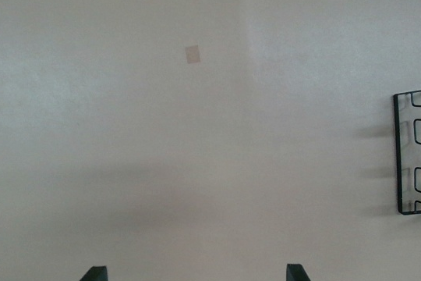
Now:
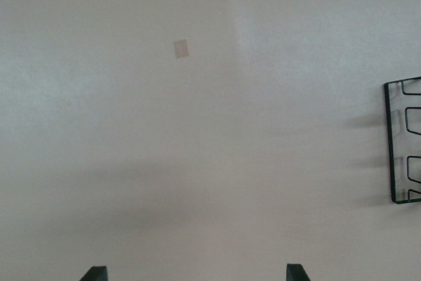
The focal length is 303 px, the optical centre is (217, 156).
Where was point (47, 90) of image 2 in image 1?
[57, 91]
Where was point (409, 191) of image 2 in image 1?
[416, 202]
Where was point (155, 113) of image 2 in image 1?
[165, 118]
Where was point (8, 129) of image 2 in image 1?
[16, 129]
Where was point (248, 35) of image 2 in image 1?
[260, 43]
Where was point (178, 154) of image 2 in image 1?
[186, 159]
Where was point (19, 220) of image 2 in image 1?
[24, 221]
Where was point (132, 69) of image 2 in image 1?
[143, 73]
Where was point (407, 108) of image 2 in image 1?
[416, 120]
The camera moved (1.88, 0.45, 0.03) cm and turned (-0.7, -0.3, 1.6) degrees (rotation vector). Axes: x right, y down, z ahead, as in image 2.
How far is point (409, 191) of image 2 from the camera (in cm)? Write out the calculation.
In image 1: (416, 202)
Lens distortion: small
With the camera's turn undone = (416, 202) rotated by (0.7, 0.3, -1.6) degrees = (419, 193)
Shift in x = 419 - 409 = 10 px
Pixels from centre = 419 - 217 = 202 px
Depth = (focal length * move right - pixels from centre * move ahead) / shift = (303 * 1.88 - 202 * 0.03) / 10 = (569.64 - 6.06) / 10 = 563.58 / 10 = 56.4 cm
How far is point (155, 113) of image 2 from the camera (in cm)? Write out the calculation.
In image 1: (165, 118)
Lens distortion: small
With the camera's turn undone = (165, 118) rotated by (0.7, 0.3, -1.6) degrees = (165, 116)
Shift in x = 165 - 155 = 10 px
Pixels from centre = 165 - 217 = -52 px
Depth = (focal length * move right - pixels from centre * move ahead) / shift = (303 * 1.88 - (-52) * 0.03) / 10 = (569.64 - (-1.56)) / 10 = 571.2 / 10 = 57.1 cm
